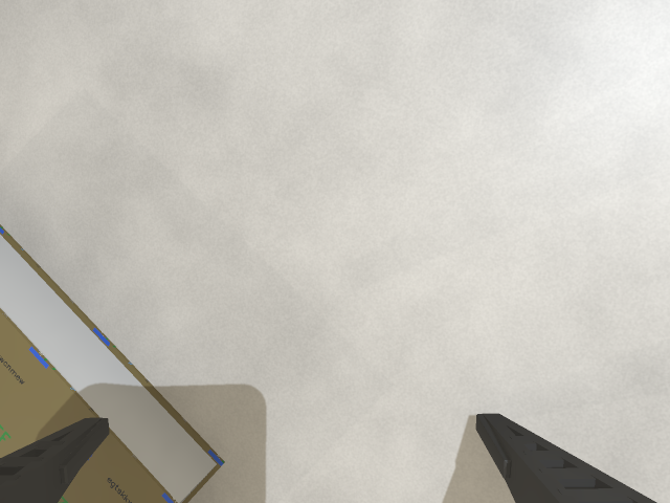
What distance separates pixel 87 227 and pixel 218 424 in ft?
0.260

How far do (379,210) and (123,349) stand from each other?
0.098 m

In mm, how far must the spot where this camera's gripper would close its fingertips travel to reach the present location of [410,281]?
51

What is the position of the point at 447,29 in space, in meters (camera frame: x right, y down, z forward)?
(0.030, -0.060, 0.126)

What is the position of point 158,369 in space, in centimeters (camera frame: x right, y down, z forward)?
(-5.8, 3.9, 15.5)

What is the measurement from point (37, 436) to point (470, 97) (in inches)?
6.15

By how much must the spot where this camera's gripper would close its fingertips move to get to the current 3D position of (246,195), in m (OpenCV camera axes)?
(-0.016, -0.064, 0.017)

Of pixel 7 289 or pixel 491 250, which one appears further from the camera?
pixel 7 289

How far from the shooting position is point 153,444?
0.139 metres

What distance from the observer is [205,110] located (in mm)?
145

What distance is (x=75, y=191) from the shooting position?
158mm

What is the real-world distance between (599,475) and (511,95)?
3.59 inches

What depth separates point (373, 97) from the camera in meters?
0.132

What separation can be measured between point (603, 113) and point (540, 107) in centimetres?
1.5

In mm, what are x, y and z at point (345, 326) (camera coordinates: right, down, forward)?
(3, 22, 138)

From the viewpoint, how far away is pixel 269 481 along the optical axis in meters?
0.147

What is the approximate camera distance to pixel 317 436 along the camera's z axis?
14.2cm

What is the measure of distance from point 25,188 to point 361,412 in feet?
0.452

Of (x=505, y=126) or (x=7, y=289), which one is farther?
(x=7, y=289)

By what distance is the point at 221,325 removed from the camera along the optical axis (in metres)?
0.148

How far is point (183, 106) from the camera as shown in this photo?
5.76 inches

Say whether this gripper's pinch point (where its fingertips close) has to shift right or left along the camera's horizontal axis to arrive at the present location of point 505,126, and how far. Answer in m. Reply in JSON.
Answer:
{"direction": "right", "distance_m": 0.056}

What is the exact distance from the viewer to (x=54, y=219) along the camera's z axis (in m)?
0.161
